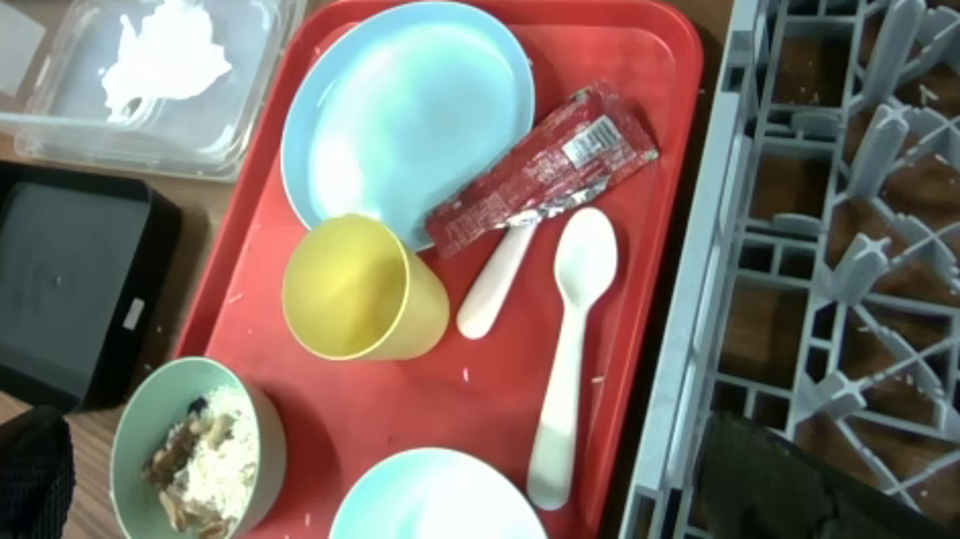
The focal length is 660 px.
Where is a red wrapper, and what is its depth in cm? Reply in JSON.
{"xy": [586, 147], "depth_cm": 36.6}
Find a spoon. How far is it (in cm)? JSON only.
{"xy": [586, 245], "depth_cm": 36.5}
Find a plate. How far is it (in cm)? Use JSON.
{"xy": [411, 116], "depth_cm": 45.2}
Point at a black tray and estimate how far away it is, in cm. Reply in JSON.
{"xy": [49, 265], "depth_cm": 58.5}
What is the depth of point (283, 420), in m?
0.426
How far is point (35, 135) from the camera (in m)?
0.587
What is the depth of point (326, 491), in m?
0.396
